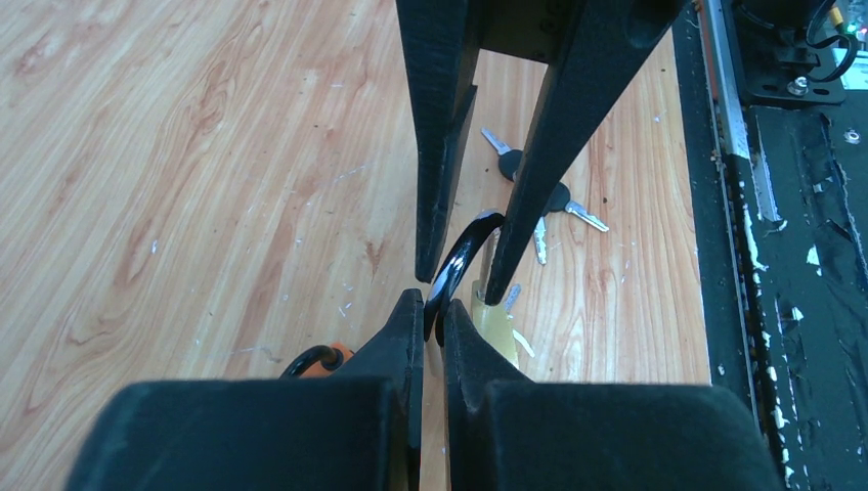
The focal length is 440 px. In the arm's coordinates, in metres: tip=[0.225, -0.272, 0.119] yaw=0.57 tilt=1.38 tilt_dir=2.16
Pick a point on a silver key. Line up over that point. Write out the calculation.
Silver key: pixel (540, 256)
Where the gripper would land: (439, 305)
Error right in the picture ≈ 0.053 m
Error up in the picture ≈ 0.077 m
Picture right, in the arm's axes = (cos(yaw), sin(yaw)) = (cos(0.57), sin(0.57)) = (0.842, 0.540)
Picture up, in the arm's axes = (-sin(yaw), cos(yaw)) = (-0.540, 0.842)
Move = error right × picture right + error up × picture up = 0.053 × (0.842, 0.540) + 0.077 × (-0.540, 0.842) = (0.003, 0.093) m
New position = tip + move = (0.225, -0.272) + (0.003, 0.093) = (0.228, -0.179) m
Distance to move = √(0.003² + 0.093²) = 0.093 m
Lined up before moving (within 0.02 m)? 0.093 ≥ 0.02, so no
